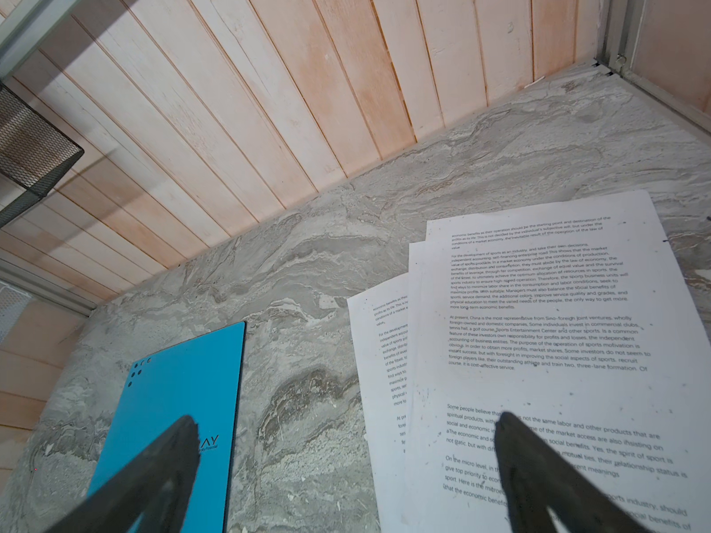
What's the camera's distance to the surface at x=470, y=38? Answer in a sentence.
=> Relative to the camera, the surface at x=470, y=38 sits at a depth of 0.423 metres.
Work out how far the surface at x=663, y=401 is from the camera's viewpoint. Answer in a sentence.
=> The depth of the surface at x=663, y=401 is 0.222 metres.
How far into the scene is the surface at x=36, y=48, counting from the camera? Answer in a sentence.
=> From the viewpoint of this photo, the surface at x=36, y=48 is 0.358 metres away.
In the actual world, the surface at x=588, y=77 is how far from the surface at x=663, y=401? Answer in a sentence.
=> The distance separating the surface at x=588, y=77 and the surface at x=663, y=401 is roughly 0.379 metres.
